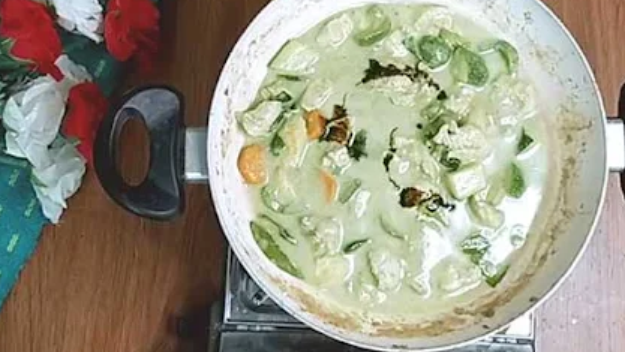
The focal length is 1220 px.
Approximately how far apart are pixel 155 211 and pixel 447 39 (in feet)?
0.80

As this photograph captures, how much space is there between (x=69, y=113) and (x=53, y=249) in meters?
0.12

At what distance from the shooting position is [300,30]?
859mm

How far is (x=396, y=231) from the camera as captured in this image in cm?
83

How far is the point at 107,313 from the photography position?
929mm

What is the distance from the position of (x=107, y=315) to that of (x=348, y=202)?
225 mm

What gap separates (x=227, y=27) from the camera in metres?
0.96

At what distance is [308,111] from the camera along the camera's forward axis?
0.84 metres

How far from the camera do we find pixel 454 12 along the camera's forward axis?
0.87 meters

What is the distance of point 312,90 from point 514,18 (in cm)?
15

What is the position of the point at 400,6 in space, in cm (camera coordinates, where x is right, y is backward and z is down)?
(6, -87, -12)

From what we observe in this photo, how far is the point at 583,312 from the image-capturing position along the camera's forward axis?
0.93 meters

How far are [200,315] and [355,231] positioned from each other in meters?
0.17

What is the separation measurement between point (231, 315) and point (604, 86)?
344mm

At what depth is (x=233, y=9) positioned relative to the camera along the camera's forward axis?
38.0 inches

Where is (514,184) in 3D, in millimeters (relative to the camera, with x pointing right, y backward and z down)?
(141, -843, 6)

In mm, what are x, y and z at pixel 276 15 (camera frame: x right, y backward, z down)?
(-25, -834, -110)

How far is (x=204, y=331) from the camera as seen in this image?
0.92 metres
